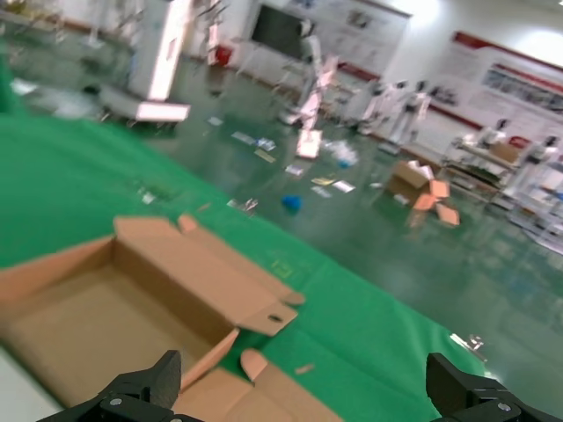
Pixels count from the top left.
The point at <55, 135> is less than 0.33 m from camera, true? Reply YES or NO.

NO

The point at <333, 120> is less than 3 m from camera, true? Reply YES or NO.

NO

The point at <536, 325> is less than 4 m from camera, true? Reply YES or NO.

YES

The point at <171, 17> is less than 1.8 m from camera, true? Reply YES or NO.

NO

The point at <391, 161> is less than 2.6 m from camera, true? Reply YES or NO.

NO

The point at <415, 190> is less than 2.7 m from camera, true? Reply YES or NO.

NO

